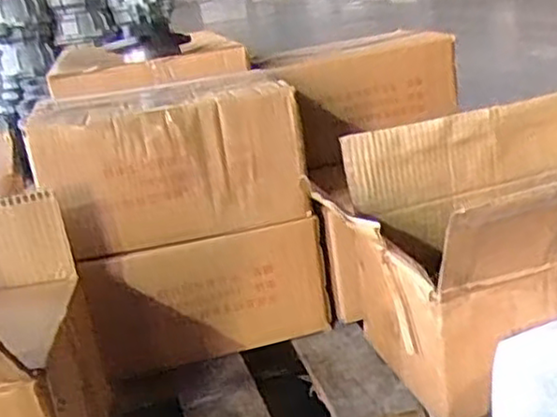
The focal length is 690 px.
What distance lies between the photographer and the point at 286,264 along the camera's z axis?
89.2 centimetres

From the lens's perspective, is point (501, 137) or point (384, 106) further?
point (384, 106)

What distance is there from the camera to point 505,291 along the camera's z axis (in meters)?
0.661

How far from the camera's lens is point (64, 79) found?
0.947m

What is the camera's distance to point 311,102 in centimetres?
103.0

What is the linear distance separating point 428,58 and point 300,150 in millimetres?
340

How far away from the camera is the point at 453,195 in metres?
0.850

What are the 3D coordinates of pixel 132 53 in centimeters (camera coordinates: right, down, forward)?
(-20.3, -21.5, 97.4)

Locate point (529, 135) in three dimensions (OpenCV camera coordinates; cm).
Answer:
(31.5, -9.2, 86.0)

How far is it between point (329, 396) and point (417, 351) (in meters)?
0.140

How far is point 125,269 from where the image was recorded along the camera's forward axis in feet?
2.759

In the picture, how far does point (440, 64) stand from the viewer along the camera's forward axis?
1.088 metres

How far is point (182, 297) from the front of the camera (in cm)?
86.2

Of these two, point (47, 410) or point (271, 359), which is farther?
point (271, 359)

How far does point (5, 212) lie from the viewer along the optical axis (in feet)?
2.418

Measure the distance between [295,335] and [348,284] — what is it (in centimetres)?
10.1

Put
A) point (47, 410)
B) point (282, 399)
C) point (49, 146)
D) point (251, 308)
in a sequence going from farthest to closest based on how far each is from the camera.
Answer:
point (282, 399), point (251, 308), point (49, 146), point (47, 410)

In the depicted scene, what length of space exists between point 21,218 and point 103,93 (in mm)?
244

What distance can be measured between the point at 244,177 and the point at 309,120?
232 mm

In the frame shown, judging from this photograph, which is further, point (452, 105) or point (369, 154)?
point (452, 105)

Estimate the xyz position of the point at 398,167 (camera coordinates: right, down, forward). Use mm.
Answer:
(143, -49, 824)

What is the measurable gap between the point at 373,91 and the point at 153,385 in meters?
0.538

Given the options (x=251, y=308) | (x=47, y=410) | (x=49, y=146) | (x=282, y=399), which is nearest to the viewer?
(x=47, y=410)
